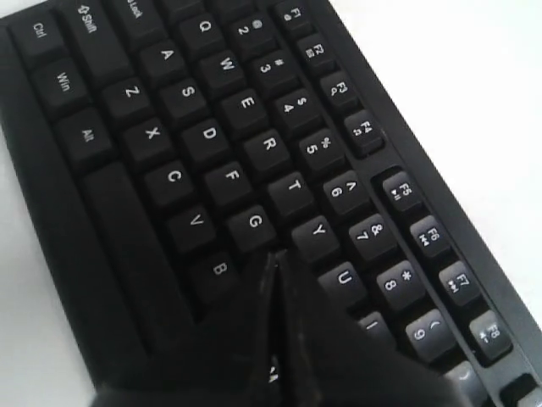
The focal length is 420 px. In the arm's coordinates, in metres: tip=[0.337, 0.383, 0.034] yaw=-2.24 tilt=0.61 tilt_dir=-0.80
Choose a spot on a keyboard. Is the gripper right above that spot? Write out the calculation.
Keyboard: pixel (187, 136)
Where the gripper would land: (267, 302)
Gap right in the picture ~ -0.031 m
Gap up in the picture ~ 0.060 m
Picture right, in the arm's axes = (cos(yaw), sin(yaw)) = (cos(-2.24), sin(-2.24)) = (-0.620, -0.784)
Picture up, in the arm's axes = (-sin(yaw), cos(yaw)) = (0.784, -0.620)
Move = gap right * picture right + gap up * picture up = -0.031 * (-0.620, -0.784) + 0.060 * (0.784, -0.620) = (0.066, -0.013) m
New position = tip + move = (0.337, 0.383) + (0.066, -0.013) = (0.403, 0.370) m
Length of the move = sqrt(0.066**2 + (-0.013)**2) = 0.067 m
Lined up (within 0.02 m)? 0.067 >= 0.02, so no
